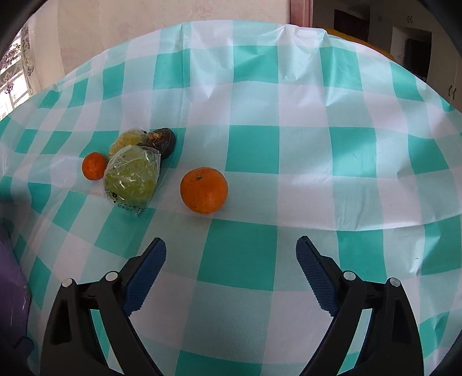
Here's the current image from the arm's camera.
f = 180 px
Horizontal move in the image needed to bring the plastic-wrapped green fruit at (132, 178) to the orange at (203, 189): right.
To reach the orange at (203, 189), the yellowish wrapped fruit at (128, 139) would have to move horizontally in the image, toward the right.
